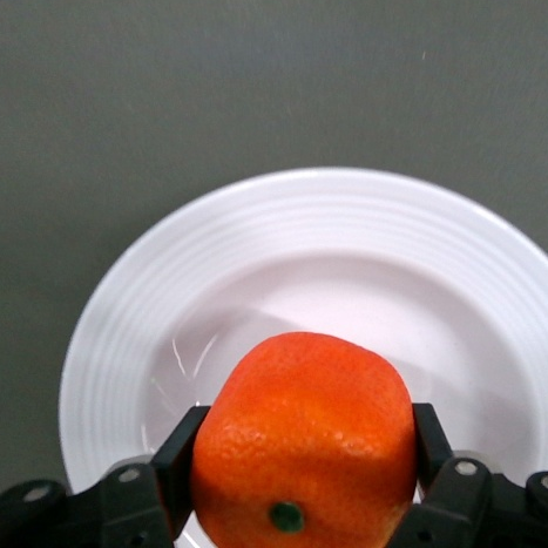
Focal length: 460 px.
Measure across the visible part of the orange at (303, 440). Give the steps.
Actual size ~ 6.0 cm
Opposite edges: (195, 440), (414, 440)
Apparent size = 414 - 195 = 219 px
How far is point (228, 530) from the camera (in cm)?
11.5
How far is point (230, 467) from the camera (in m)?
0.112
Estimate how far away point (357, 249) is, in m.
0.170
